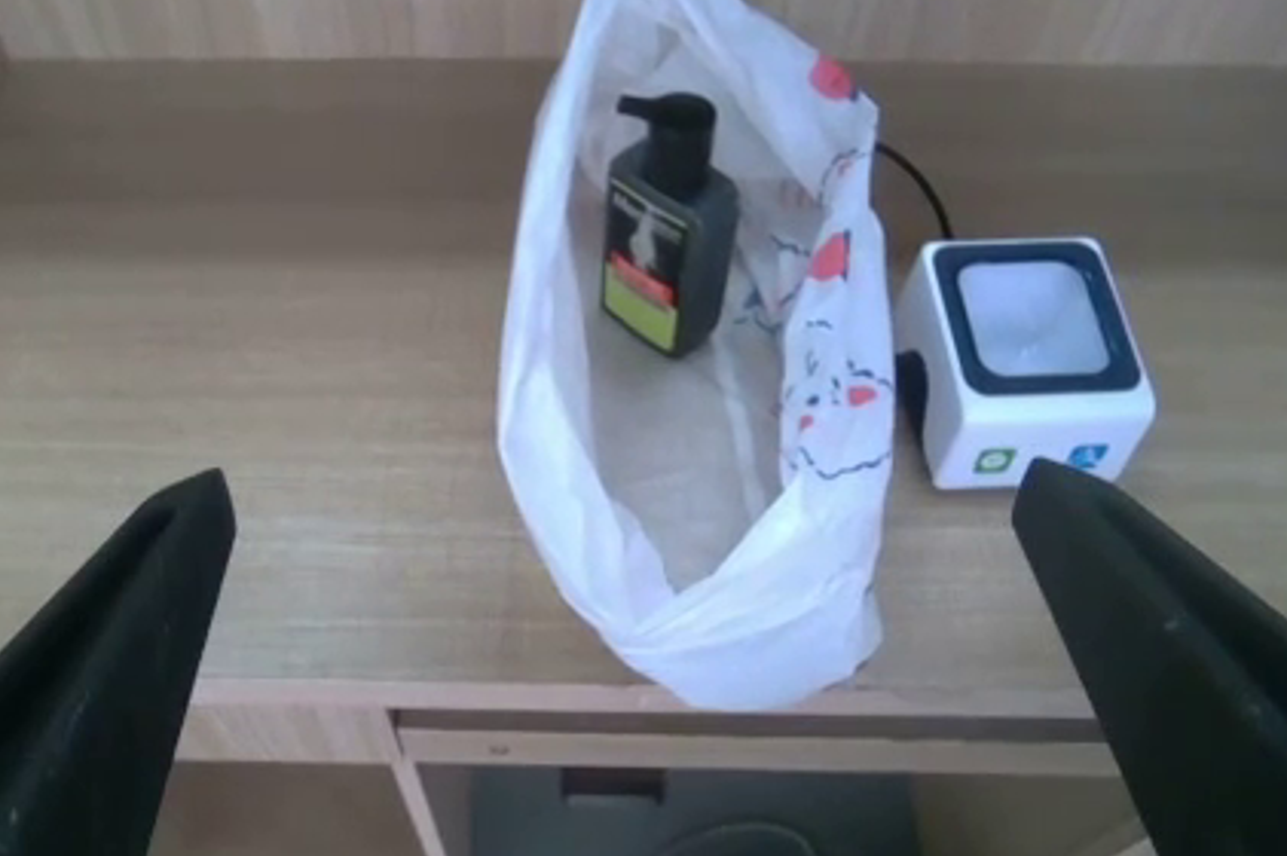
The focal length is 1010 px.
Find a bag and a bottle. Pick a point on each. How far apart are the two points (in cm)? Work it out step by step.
Bag: at (698, 466), depth: about 50.6 cm
Bottle: at (671, 194), depth: about 46.9 cm
Gap across the image: about 12.6 cm
Depth gap = 50.6 - 46.9 = 3.7 cm
Straight-line distance = sqrt(gap across the image^2 + depth gap^2) = sqrt(12.6^2 + 3.7^2) = 13.1 cm
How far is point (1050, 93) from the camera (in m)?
0.68
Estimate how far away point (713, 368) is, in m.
0.54
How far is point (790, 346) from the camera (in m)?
0.45
